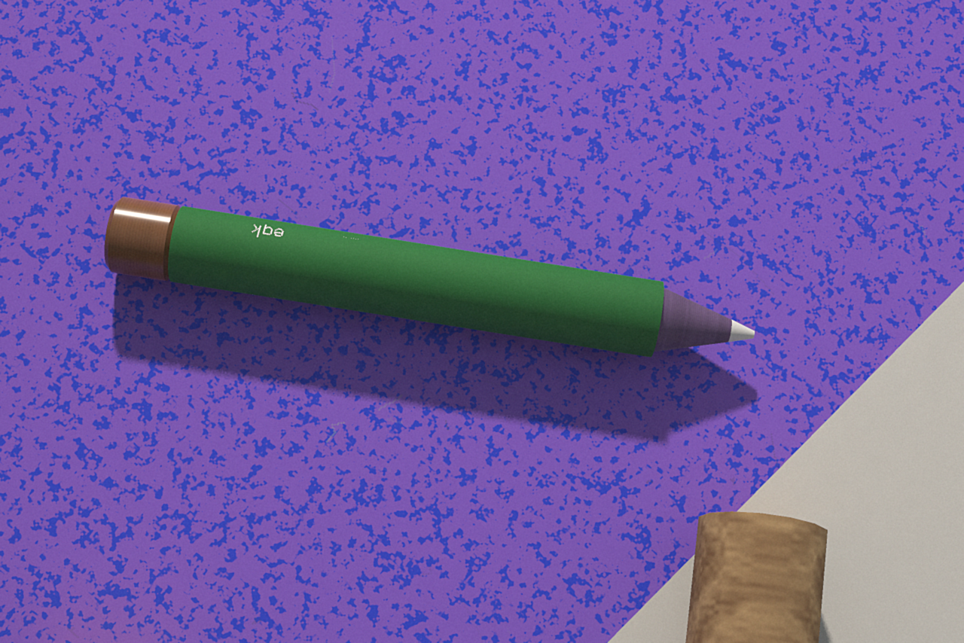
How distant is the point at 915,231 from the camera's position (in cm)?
35.0

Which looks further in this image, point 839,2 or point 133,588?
point 839,2

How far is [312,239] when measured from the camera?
32.8 centimetres

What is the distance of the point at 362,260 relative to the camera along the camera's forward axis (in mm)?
327

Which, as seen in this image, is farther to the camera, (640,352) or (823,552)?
(640,352)

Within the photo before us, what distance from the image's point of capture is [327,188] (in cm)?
34.7

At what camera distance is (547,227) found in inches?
13.66

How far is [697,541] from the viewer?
31.5 cm

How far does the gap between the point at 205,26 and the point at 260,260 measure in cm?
6.2

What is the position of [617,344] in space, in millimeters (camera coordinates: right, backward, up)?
(27, -329, -5)

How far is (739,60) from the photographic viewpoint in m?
0.360

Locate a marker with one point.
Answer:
(407, 280)

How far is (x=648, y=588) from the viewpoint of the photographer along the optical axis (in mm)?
326

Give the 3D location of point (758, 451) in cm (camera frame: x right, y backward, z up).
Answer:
(5.6, -33.5, -2.6)

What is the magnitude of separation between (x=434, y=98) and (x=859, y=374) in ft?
0.351

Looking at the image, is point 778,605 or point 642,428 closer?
point 778,605

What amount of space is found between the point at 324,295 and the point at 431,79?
58mm
